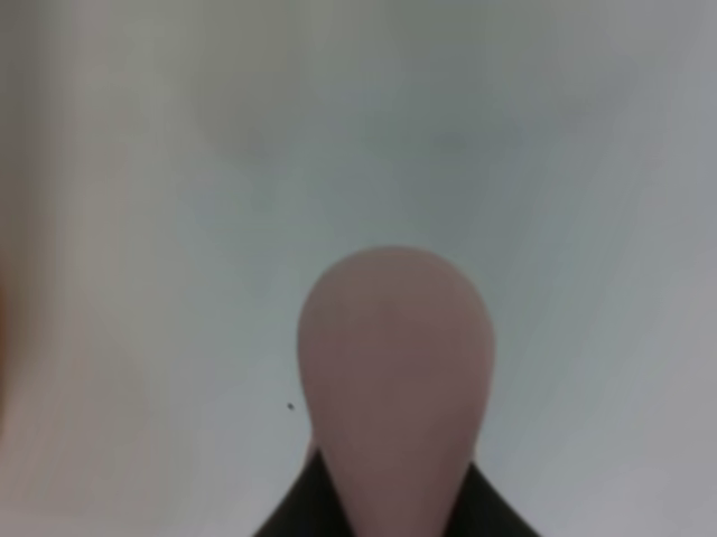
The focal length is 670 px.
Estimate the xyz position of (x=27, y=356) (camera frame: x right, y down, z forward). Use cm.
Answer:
(-14.5, 3.7, 30.0)

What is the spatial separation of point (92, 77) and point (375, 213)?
0.128 m

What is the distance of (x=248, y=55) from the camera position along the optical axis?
0.901 feet

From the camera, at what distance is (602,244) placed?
0.281 m

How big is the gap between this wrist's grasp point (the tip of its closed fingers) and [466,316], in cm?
17.6

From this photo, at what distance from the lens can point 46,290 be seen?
29.5 centimetres

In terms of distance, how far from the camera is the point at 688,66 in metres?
0.268

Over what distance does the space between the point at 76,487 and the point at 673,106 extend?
0.856ft

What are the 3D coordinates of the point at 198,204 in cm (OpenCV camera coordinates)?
(-6.6, -2.9, 28.6)

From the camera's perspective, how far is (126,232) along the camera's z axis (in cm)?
28.9

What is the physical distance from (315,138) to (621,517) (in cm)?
21.0

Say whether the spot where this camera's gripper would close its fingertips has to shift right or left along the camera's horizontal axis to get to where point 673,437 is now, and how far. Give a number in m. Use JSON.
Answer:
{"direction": "right", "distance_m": 0.042}

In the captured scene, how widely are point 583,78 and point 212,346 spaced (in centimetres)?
19.0

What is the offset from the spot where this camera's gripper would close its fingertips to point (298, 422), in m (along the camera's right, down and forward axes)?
(-0.030, 0.036, 0.180)

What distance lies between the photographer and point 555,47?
26.9 centimetres

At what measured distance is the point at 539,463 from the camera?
0.974 ft

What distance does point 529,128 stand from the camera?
274 mm

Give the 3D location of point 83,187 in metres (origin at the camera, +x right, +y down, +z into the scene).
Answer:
(-0.115, -0.036, 0.286)

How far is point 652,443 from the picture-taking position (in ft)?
0.346

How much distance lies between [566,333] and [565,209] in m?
0.053

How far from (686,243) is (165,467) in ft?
0.800

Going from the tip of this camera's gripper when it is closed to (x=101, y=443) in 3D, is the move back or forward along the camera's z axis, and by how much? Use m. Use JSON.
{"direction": "back", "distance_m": 0.022}
